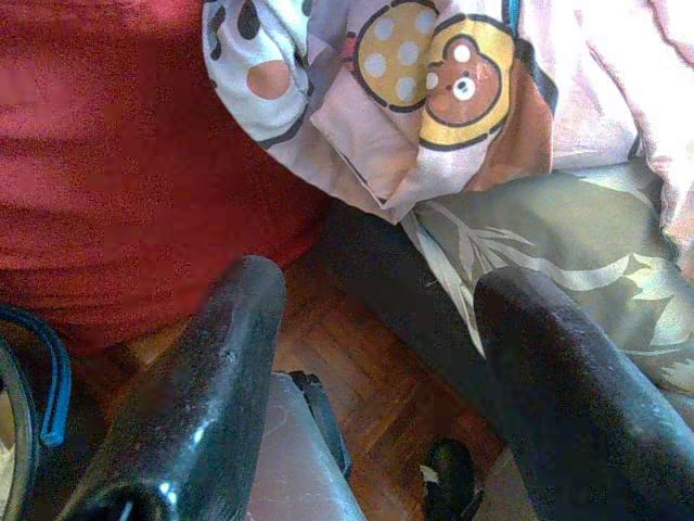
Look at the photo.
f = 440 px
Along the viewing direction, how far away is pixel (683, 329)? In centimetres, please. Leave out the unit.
29.7
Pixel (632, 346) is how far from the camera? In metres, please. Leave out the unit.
0.324
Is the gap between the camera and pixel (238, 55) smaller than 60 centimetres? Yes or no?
yes
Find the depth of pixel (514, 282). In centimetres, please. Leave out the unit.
9.1
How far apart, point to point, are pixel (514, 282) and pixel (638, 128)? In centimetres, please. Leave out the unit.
23.9
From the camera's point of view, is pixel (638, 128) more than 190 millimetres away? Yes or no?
yes
